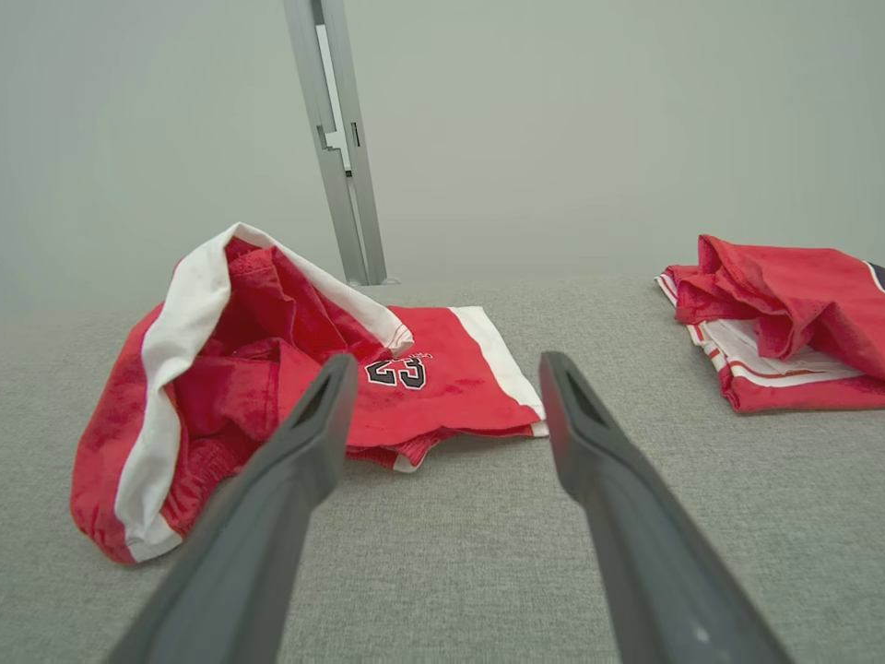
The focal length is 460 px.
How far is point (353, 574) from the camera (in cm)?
20.6
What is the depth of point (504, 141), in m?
0.695
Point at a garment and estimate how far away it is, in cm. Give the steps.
Pixel: (224, 353)
Edge pixels: (88, 424), (462, 307)
Size in the image = √((462 - 88)² + (424 - 307)²) = 392 px
Actual size ≈ 24.4 cm
Distance = focal length × actual size / size in the image = 460 × 24.4 / 392 = 28.6 cm
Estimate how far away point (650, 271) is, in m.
0.776
